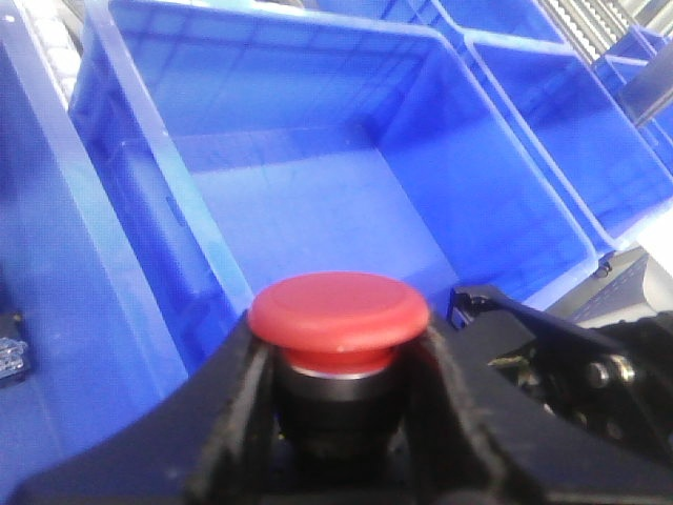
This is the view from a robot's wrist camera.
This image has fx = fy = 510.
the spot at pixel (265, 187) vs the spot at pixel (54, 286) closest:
the spot at pixel (54, 286)
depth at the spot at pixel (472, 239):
639 millimeters
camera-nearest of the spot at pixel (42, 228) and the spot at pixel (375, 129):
the spot at pixel (42, 228)
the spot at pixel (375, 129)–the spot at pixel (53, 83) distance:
477 millimeters
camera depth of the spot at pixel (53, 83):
274 millimeters
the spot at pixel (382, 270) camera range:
594 millimeters
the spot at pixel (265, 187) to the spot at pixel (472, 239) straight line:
266 millimeters
